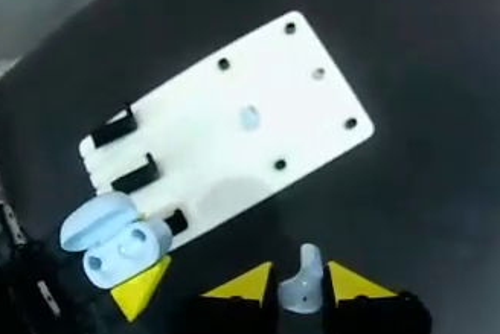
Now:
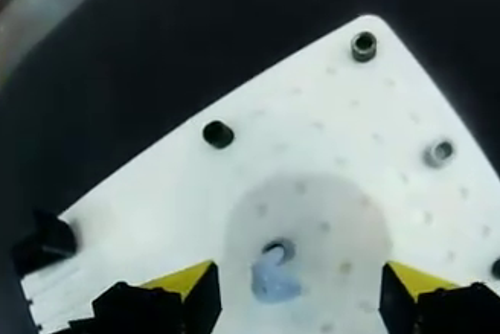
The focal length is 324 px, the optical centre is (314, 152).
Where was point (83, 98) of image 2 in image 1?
[134, 46]
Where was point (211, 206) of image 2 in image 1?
[220, 96]
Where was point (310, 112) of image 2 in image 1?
[265, 55]
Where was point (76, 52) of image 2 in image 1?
[123, 18]
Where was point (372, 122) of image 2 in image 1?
[292, 60]
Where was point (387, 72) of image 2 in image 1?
[301, 39]
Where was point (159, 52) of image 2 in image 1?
[186, 23]
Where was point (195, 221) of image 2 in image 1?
[212, 103]
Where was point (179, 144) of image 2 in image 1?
[203, 69]
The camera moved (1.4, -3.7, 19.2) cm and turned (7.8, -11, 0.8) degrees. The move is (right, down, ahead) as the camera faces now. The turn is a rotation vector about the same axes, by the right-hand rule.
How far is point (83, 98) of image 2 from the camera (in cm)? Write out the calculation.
In image 1: (134, 46)
Lens distortion: too large to triangulate
Estimated depth ≈ 18.0 cm
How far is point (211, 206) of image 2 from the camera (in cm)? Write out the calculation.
In image 1: (220, 96)
Lens distortion: too large to triangulate
Estimated depth ≈ 14.4 cm
